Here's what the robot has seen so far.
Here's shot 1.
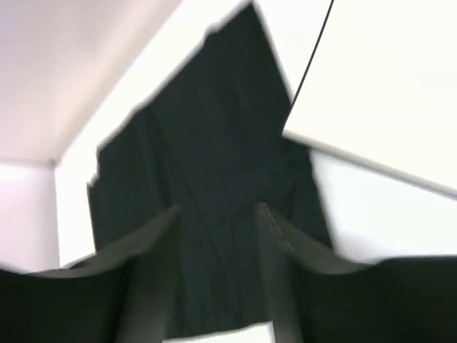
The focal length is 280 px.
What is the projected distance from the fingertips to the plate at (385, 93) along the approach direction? Roughly 122 millimeters.
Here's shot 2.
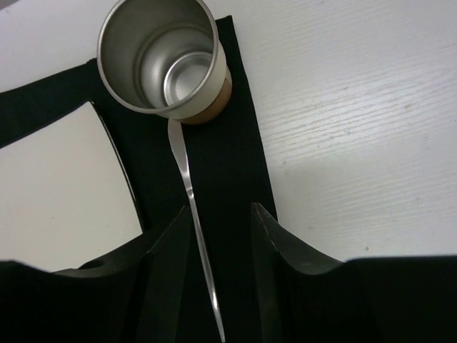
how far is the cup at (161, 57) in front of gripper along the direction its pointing 135 millimeters.
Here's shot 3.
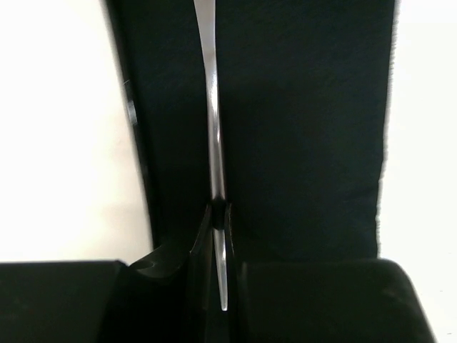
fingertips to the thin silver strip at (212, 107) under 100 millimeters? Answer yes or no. Yes.
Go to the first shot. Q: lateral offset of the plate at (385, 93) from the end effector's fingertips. I'd say 138 millimeters to the right.
